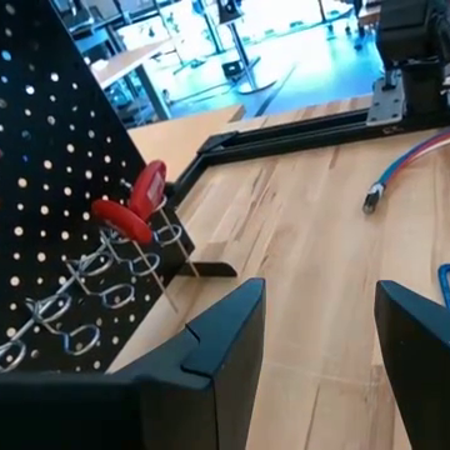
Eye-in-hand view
fingertips to the red T-handle key at <149, 186> under 10 cm?
no
pointing at the peg board at <8, 150>: required horizontal and vertical move
21.0 cm to the left; 1.0 cm up
The blue loop handle at <449, 270> sits on which side of the fingers, left or right?
right
How much more must the gripper move forward for its fingers to be level with the blue loop handle at <449, 270>?
22.5 cm
how far forward along the gripper's pointing direction is the peg board at <8, 150> relative to the finger tips
19.3 cm
